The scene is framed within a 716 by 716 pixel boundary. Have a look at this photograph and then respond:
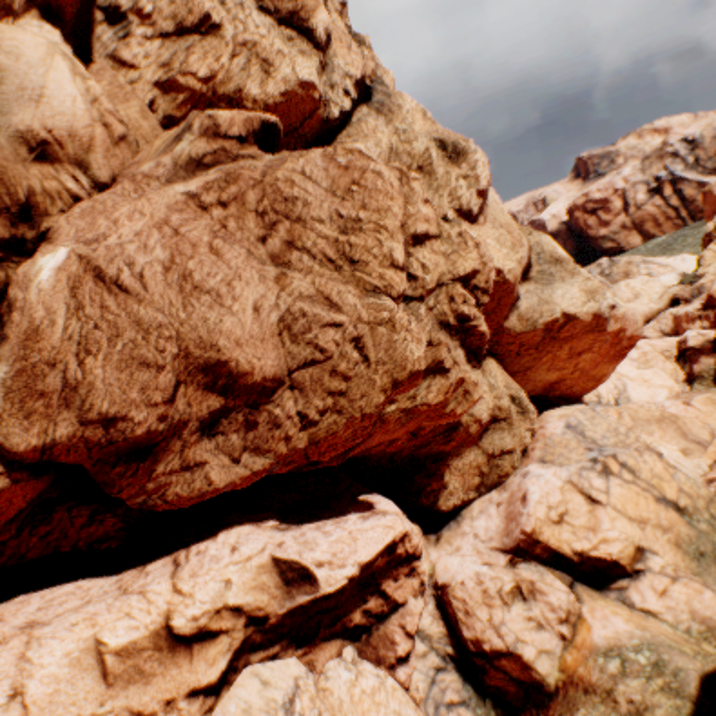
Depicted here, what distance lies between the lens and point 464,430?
20.5 metres

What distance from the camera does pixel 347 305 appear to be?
13896 millimetres

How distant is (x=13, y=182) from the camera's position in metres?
12.6

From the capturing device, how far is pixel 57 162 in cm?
1444

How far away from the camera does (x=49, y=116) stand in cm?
1394

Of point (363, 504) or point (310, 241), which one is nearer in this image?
point (310, 241)

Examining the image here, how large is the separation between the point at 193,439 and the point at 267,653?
5697mm

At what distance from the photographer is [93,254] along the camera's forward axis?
12.3 meters

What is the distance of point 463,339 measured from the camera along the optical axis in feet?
58.4

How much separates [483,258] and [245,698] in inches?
528

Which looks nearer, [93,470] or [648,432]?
[93,470]

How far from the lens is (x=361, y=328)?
45.6 feet

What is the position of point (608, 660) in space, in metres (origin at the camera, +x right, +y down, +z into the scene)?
(6.53, 7.94, 15.57)

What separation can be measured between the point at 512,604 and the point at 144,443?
1179cm

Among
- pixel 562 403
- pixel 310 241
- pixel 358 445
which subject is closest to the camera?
pixel 310 241

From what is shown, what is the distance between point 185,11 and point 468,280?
1214 cm

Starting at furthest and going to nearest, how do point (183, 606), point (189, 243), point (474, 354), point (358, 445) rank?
point (474, 354), point (358, 445), point (189, 243), point (183, 606)

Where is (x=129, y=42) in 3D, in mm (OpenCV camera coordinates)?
(-7156, -9840, 17736)

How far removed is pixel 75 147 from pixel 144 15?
6.15 metres

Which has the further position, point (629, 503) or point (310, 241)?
point (629, 503)

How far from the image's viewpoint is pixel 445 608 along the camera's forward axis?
18708 millimetres

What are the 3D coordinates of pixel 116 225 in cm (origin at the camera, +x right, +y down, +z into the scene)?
(-541, -296, 1272)

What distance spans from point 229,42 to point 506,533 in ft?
58.5
